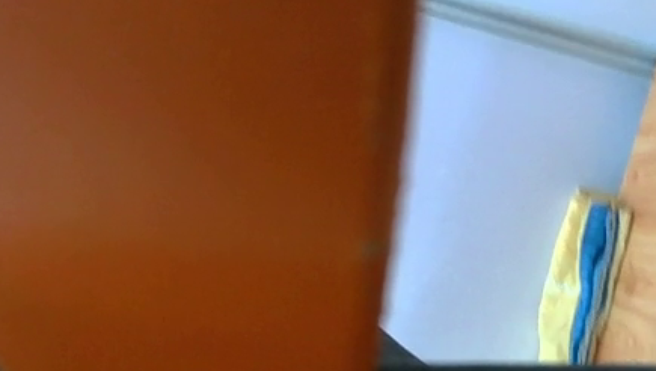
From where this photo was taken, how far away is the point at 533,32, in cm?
Approximately 87.3 centimeters.

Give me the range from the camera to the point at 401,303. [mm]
Roughly 898 millimeters.

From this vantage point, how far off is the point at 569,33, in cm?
I'd say 86.5 centimeters.

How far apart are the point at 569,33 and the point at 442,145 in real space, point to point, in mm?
Around 221 millimeters, point to point.

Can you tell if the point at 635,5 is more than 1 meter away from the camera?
No

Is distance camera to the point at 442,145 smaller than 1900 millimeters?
Yes

